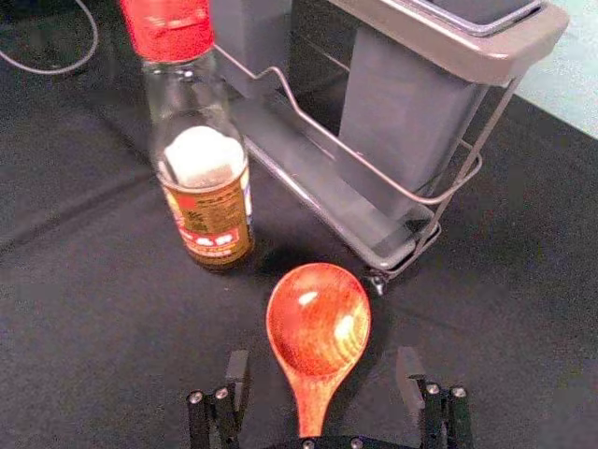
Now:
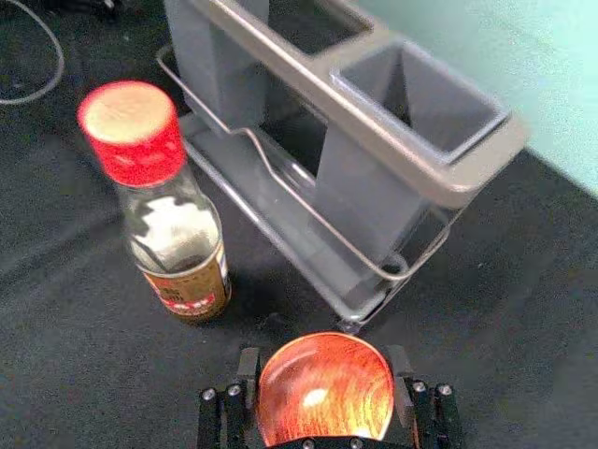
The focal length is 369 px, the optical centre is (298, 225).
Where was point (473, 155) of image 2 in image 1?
[509, 33]
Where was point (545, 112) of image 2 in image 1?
[573, 102]
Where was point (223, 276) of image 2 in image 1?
[247, 212]
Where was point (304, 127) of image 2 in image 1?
[327, 98]
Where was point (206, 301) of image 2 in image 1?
[229, 237]
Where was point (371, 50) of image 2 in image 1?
out of view
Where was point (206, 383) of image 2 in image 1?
[229, 329]
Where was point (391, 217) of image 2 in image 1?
[422, 130]
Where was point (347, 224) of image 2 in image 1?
[374, 158]
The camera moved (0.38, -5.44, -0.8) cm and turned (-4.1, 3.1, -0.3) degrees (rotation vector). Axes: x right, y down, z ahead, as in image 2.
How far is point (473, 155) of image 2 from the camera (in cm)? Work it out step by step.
Match in image 1: (509, 33)
Lens distortion: small
Corrected for the turn = (509, 33) rotated by (4.1, -3.1, 0.3) degrees = (492, 6)
Shift in y = 6 - 155 = -149 px
Pixels from centre = 6 - 225 = -219 px
Depth = (focal length * move down - pixels from centre * move ahead) / shift = (369 * (-5.44) - (-219) * (-0.8)) / (-149) = (-2007.36 - 175.2) / (-149) = -2182.56 / (-149) = 14.6 cm
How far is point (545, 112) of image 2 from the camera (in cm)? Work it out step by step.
Match in image 1: (573, 102)
Lens distortion: small
Corrected for the turn = (573, 102) rotated by (4.1, -3.1, 0.3) degrees = (550, 79)
Shift in y = 79 - 112 = -33 px
Pixels from centre = 79 - 225 = -146 px
Depth = (focal length * move down - pixels from centre * move ahead) / shift = (369 * (-5.44) - (-146) * (-0.8)) / (-33) = (-2007.36 - 116.8) / (-33) = -2124.16 / (-33) = 64.4 cm
